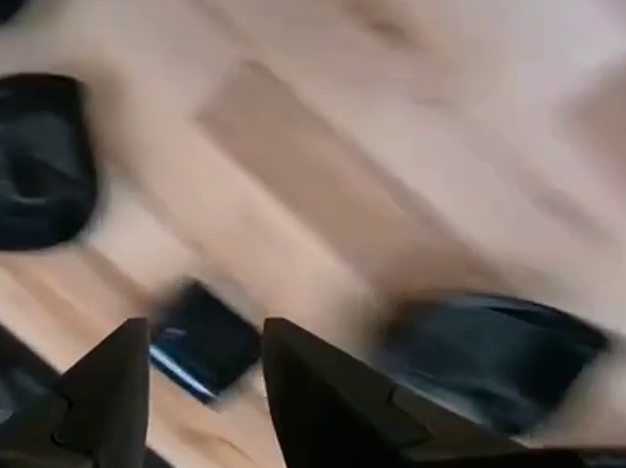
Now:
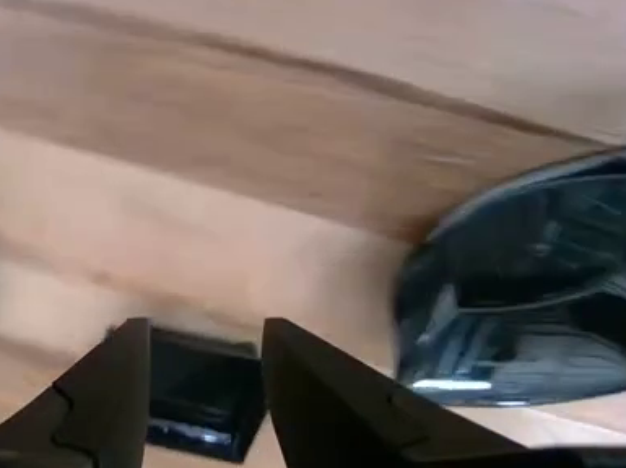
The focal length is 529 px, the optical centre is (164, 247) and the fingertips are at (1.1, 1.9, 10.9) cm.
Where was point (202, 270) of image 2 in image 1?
[261, 268]
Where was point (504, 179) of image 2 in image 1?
[467, 293]
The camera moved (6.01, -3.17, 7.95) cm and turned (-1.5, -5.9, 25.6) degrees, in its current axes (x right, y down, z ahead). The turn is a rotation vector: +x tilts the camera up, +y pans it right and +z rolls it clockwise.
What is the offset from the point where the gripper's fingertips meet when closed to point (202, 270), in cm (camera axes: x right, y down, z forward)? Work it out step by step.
Match in image 1: (261, 268)
Lens distortion: small
Without the rotation = (261, 268) rotated by (1.5, 5.9, -25.6) degrees = (313, 198)
Parallax in x = 313 - 202 = 111 px
Pixels from centre = 313 - 164 = 149 px
Depth = (focal length * move right - pixels from centre * move ahead) / parallax = (529 * 6.01 - 149 * 7.95) / 111 = (3179.29 - 1184.55) / 111 = 1994.74 / 111 = 18.0 cm
Right of the camera = (x - centre x) * depth / focal length = (202 - 164) * 18.0 / 529 = 1.3 cm
Down from the camera = (y - centre y) * depth / focal length = (270 - 247) * 18.0 / 529 = 0.8 cm
From the fingertips = (right, down, depth) - fingertips = (1.3, 0.8, 18.0) - (1.1, 1.9, 10.9) = (0.2, -1.1, 7.1) cm
Between the fingers? no
